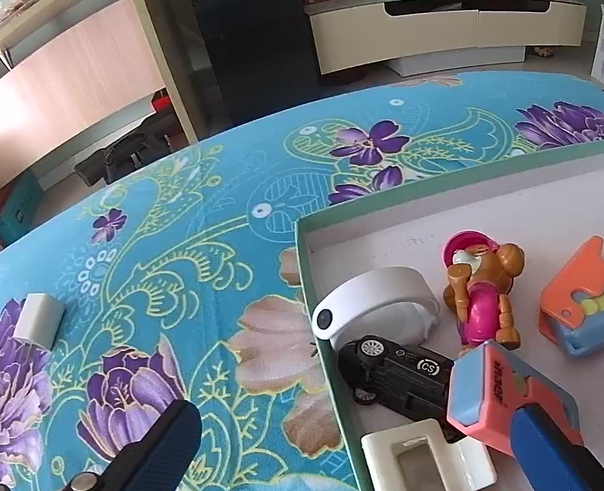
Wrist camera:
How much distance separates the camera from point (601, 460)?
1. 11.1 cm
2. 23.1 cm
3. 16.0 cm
1. 11.1 cm
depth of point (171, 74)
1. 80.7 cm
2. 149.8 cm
1. 80.7 cm
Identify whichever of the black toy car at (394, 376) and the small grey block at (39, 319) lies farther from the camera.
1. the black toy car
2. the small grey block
2. the small grey block
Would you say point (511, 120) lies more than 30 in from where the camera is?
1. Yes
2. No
2. No
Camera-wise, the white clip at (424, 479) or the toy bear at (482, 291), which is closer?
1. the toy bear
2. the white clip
2. the white clip
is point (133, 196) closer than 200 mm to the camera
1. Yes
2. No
2. No
